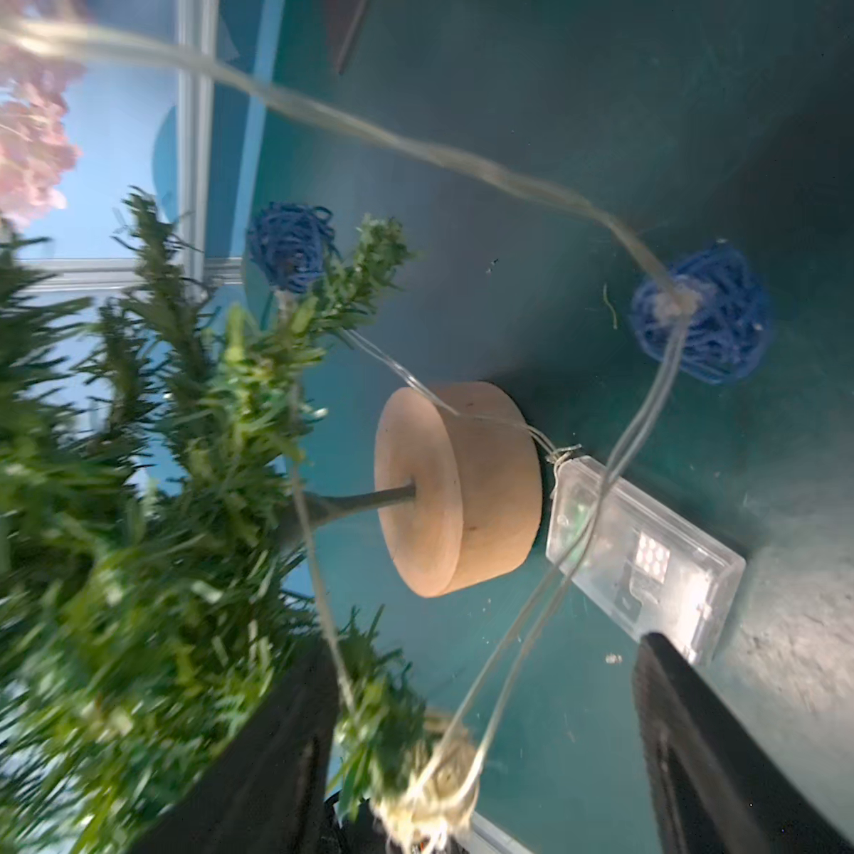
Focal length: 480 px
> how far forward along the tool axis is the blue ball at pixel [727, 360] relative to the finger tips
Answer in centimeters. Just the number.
8.8
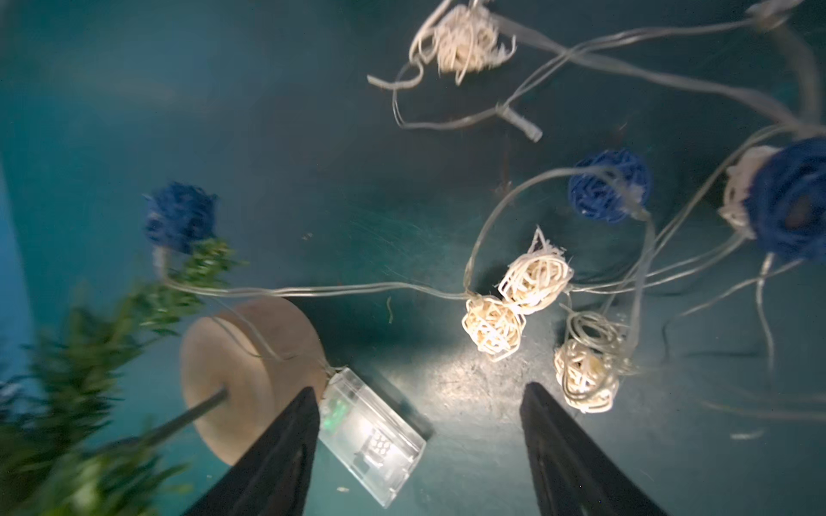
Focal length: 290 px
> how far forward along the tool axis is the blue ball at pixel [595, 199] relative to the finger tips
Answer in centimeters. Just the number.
7.4
